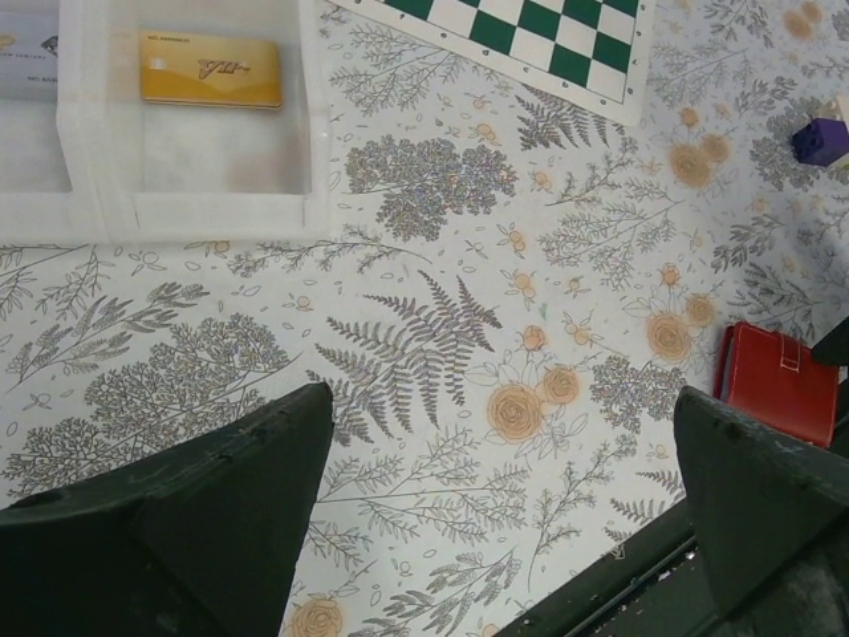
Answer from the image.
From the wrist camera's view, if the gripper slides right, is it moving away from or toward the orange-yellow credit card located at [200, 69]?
Away from
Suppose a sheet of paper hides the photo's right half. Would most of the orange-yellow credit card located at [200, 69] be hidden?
No
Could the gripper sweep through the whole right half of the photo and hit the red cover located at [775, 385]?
Yes
